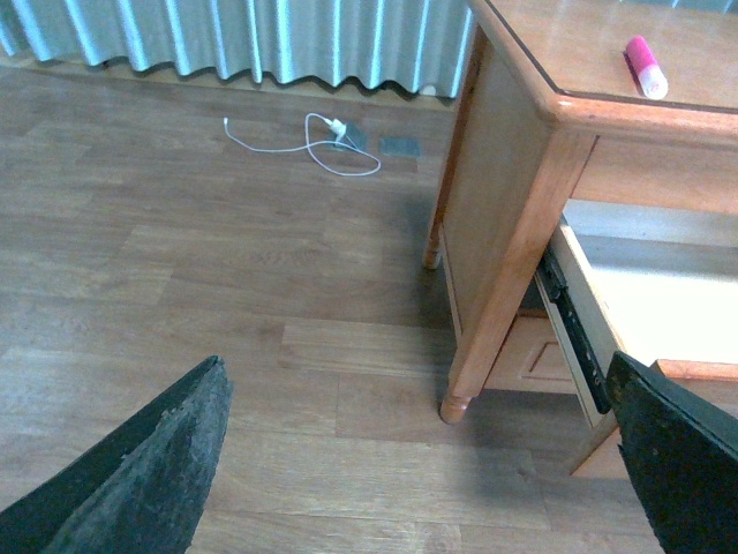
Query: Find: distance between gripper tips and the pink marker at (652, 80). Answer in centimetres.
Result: Around 35.7 centimetres to the pink marker at (652, 80).
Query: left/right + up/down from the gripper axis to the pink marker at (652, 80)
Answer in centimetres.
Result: It's 20.3 centimetres to the right and 2.8 centimetres up.
